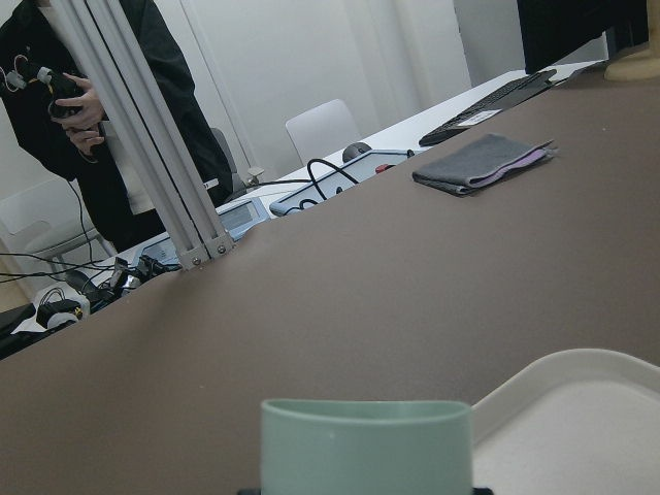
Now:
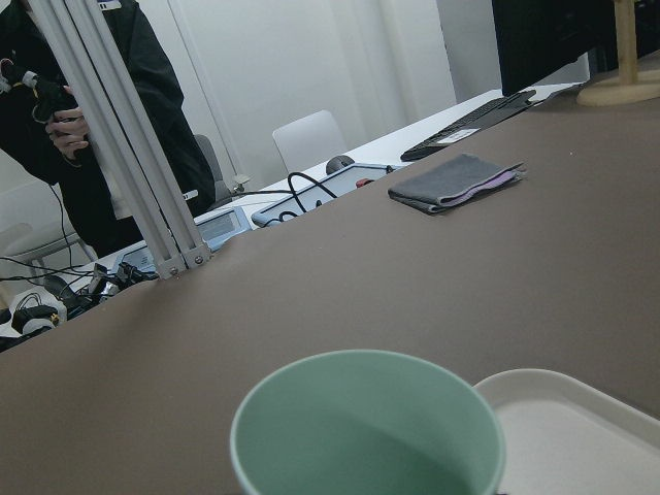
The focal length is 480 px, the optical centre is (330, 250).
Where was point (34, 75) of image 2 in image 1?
[49, 71]
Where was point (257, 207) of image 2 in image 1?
[275, 197]
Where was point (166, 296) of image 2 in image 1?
[190, 286]
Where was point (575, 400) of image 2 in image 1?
[637, 381]
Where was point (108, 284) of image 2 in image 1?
[130, 277]
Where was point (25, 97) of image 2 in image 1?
[41, 94]
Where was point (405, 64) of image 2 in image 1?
[418, 49]
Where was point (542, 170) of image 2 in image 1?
[574, 147]
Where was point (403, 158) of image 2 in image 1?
[422, 143]
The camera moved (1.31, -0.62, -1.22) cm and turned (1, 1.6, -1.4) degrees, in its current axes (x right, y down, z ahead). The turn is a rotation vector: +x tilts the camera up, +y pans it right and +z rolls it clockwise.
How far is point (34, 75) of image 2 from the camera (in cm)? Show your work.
Match in image 1: (49, 71)
Lens distortion: small
Corrected for the turn = (49, 71) rotated by (-1, -1.6, 1.4) degrees = (37, 71)
Disparity in y = 71 - 75 = -4 px, too small to triangulate
Depth: about 103.6 cm
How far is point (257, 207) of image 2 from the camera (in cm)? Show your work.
Match in image 1: (275, 197)
Lens distortion: small
Corrected for the turn = (275, 197) rotated by (-1, -1.6, 1.4) degrees = (263, 204)
Disparity in x = 263 - 257 = 6 px, too small to triangulate
Depth: about 111.3 cm
